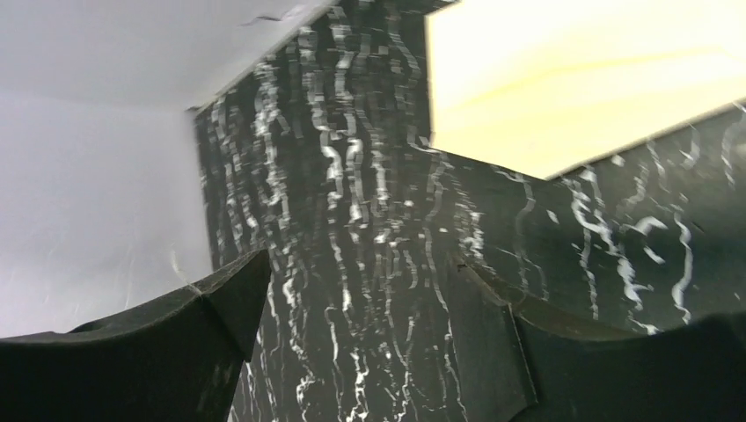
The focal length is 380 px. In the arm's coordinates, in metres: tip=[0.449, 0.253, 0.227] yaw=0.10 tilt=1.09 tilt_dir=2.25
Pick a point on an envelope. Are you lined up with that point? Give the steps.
Envelope: pixel (568, 78)
Going straight down, the gripper lands at: (555, 228)
Error right in the picture ~ 0.010 m
Error up in the picture ~ 0.112 m
Picture right, in the arm's axes = (cos(yaw), sin(yaw)) = (cos(0.10), sin(0.10)) = (0.995, 0.100)
Picture up, in the arm's axes = (-sin(yaw), cos(yaw)) = (-0.100, 0.995)
Move = error right * picture right + error up * picture up = 0.010 * (0.995, 0.100) + 0.112 * (-0.100, 0.995) = (-0.001, 0.112) m
Target = tip + move = (0.449, 0.253) + (-0.001, 0.112) = (0.448, 0.365) m
Length of the move = sqrt((-0.001)**2 + 0.112**2) = 0.112 m
Lined up (within 0.02 m)? 0.112 >= 0.02, so no
